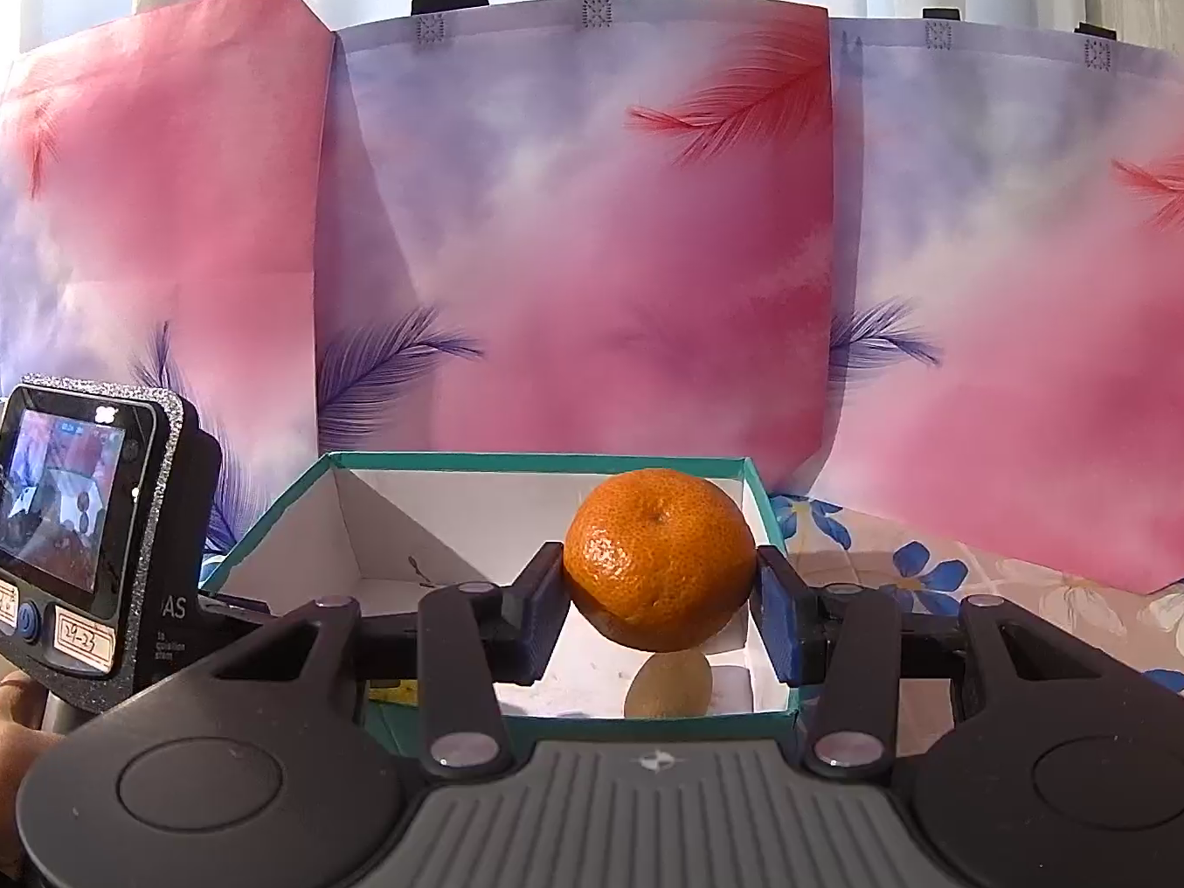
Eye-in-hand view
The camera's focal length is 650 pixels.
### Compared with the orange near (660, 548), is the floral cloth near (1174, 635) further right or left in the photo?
right

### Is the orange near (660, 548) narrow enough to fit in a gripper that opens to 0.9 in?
no

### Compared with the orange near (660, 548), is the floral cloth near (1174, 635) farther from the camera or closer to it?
farther

